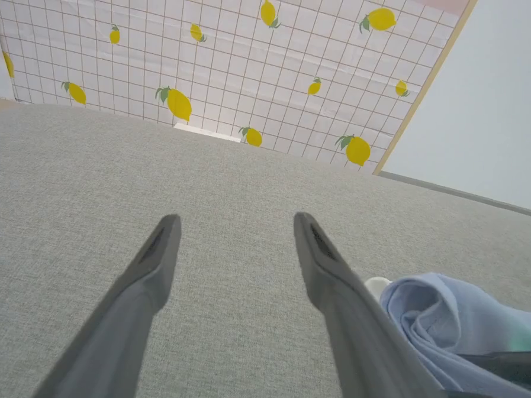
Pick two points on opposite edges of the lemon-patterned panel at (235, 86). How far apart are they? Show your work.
Actual size: about 126.8 cm
Opposite edges: (13, 86), (427, 86)
Size in pixels = 427 - 13 = 414 px
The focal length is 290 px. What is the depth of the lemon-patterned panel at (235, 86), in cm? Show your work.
Depth = focal length * actual size / size in pixels = 290 * 126.8 / 414 = 88.8 cm
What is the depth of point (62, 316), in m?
0.181
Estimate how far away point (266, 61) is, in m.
0.790
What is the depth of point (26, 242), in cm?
21.6
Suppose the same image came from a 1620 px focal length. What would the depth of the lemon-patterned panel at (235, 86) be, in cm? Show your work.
Depth = focal length * actual size / size in pixels = 1620 * 126.8 / 414 = 496.2 cm
